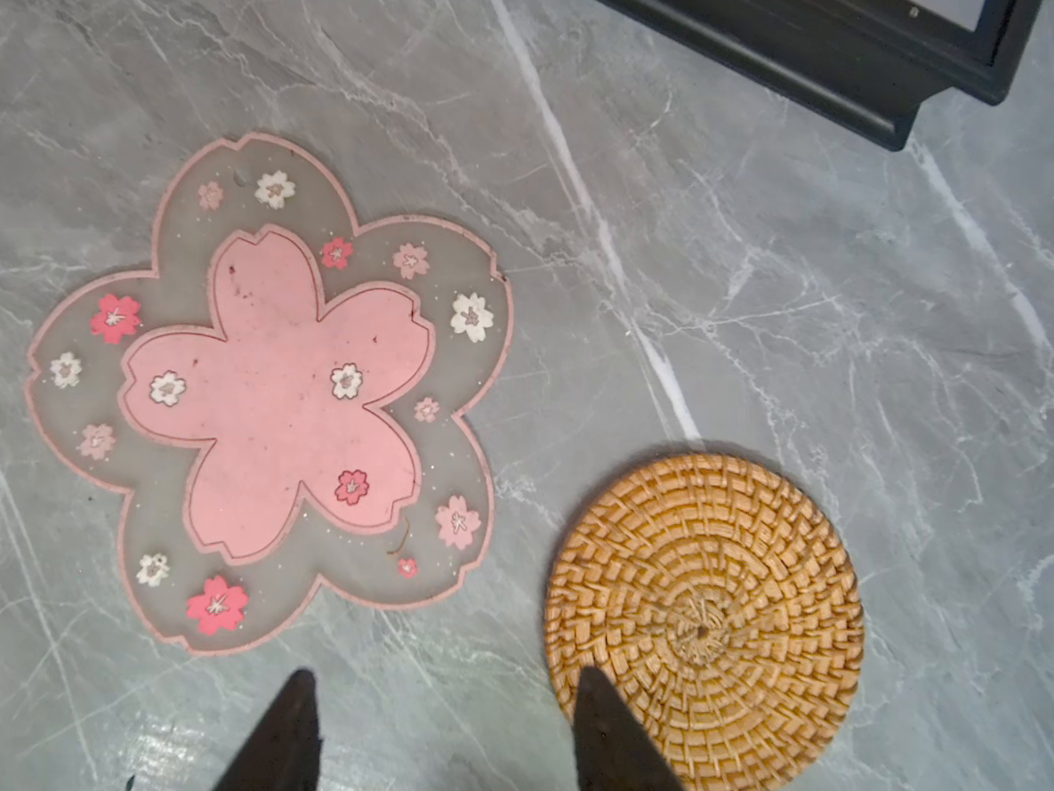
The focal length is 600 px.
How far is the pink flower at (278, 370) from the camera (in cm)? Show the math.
True size ≈ 9.7 cm
Endpoints: (216, 255), (365, 532)
Apparent size = √((365 − 216)² + (532 − 255)²) = 315 px
Depth = focal length × true size ÷ apparent size = 600 × 9.7 ÷ 315 = 18.5 cm
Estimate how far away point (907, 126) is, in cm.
20.8
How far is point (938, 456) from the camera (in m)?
0.209
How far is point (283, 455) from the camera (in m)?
0.194
